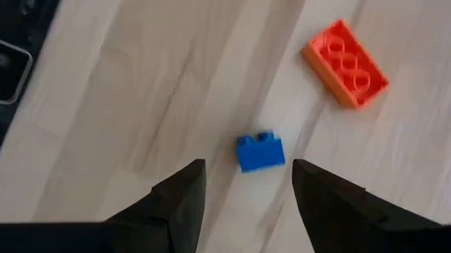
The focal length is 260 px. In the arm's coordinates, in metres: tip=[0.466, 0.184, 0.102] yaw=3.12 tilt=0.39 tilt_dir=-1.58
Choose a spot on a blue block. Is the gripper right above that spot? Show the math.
Blue block: pixel (260, 154)
Going straight down, the gripper lands at: (244, 154)
Error right in the image ≈ 0.011 m
Error up in the image ≈ 0.000 m
Image right, in the arm's axes = (cos(yaw), sin(yaw)) = (cos(3.12), sin(3.12)) = (-1.000, 0.022)
Image up, in the arm's axes = (-sin(yaw), cos(yaw)) = (-0.022, -1.000)
Move = error right × image right + error up × image up = 0.011 × (-1.000, 0.022) + 0.000 × (-0.022, -1.000) = (-0.011, 0.000) m
Target = tip + move = (0.466, 0.184) + (-0.011, 0.000) = (0.455, 0.184) m
Distance to move = √((-0.011)² + 0.000²) = 0.011 m
Lined up (within 0.02 m)? 0.011 < 0.02, so yes
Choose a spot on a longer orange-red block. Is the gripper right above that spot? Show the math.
Longer orange-red block: pixel (350, 74)
Going straight down, the gripper lands at: (244, 154)
Error right in the image ≈ 0.081 m
Error up in the image ≈ 0.060 m
Image right, in the arm's axes = (cos(yaw), sin(yaw)) = (cos(3.12), sin(3.12)) = (-1.000, 0.022)
Image up, in the arm's axes = (-sin(yaw), cos(yaw)) = (-0.022, -1.000)
Move = error right × image right + error up × image up = 0.081 × (-1.000, 0.022) + 0.060 × (-0.022, -1.000) = (-0.082, -0.058) m
Target = tip + move = (0.466, 0.184) + (-0.082, -0.058) = (0.384, 0.126) m
Distance to move = √((-0.082)² + (-0.058)²) = 0.100 m
Lined up (within 0.02 m)? 0.100 ≥ 0.02, so no
